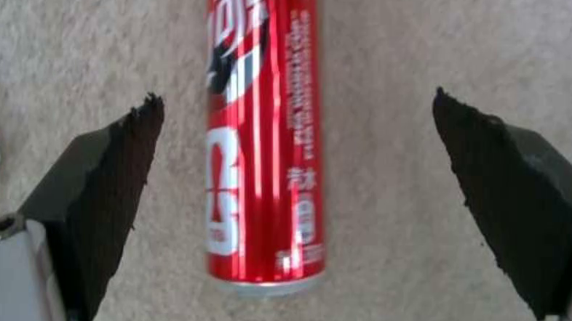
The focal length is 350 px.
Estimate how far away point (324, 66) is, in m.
0.20
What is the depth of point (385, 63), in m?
0.20
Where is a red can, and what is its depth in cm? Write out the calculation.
Location: (264, 75)
Edges: (207, 75), (319, 75)
Apparent size = 319 − 207 = 112 px
Real size ≈ 5.2 cm
Depth = focal length × real size / apparent size = 350 × 5.2 / 112 = 16.2 cm
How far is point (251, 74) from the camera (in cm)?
15.6
